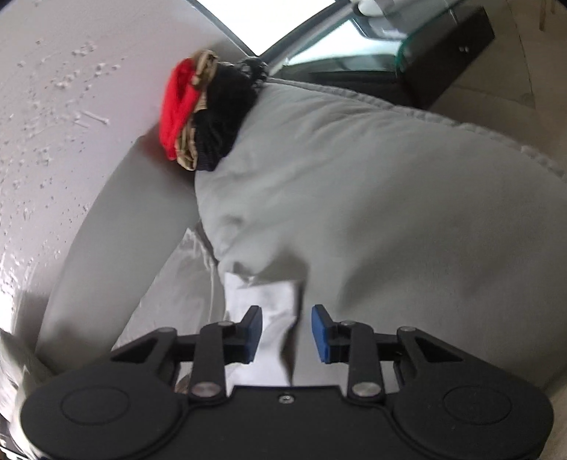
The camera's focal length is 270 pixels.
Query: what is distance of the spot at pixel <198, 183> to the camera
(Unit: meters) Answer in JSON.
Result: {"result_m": 0.585}
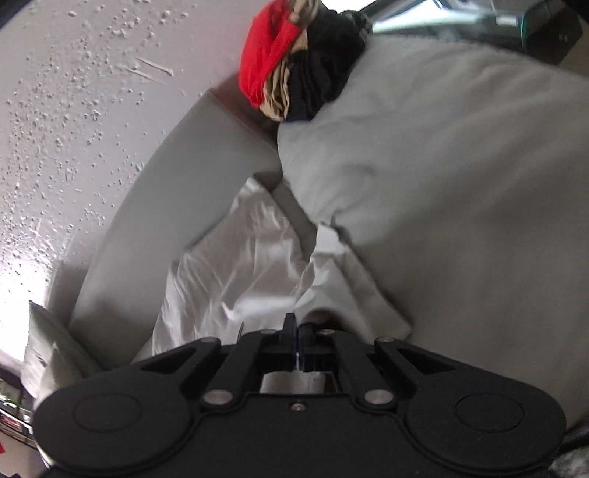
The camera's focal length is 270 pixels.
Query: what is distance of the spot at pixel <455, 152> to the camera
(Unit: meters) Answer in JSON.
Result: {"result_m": 0.171}
